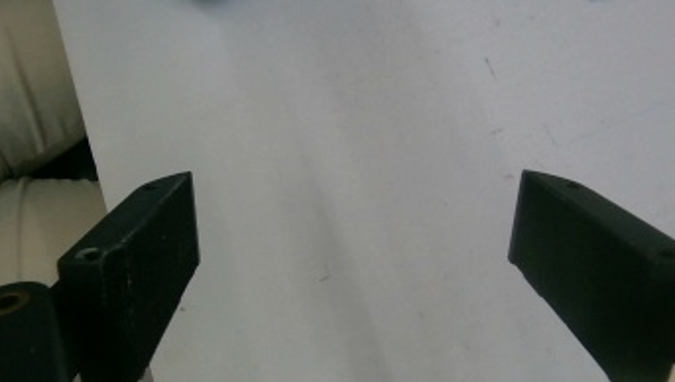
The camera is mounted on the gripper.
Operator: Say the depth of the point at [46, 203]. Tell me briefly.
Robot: 35.7 centimetres from the camera.
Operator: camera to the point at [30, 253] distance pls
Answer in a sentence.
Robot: I'd estimate 32.7 centimetres.
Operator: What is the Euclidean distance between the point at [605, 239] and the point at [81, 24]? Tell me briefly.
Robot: Approximately 29.4 centimetres.
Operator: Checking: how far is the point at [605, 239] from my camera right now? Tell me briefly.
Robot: 7.6 centimetres.
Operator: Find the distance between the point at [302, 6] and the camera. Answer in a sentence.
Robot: The depth is 26.1 centimetres.
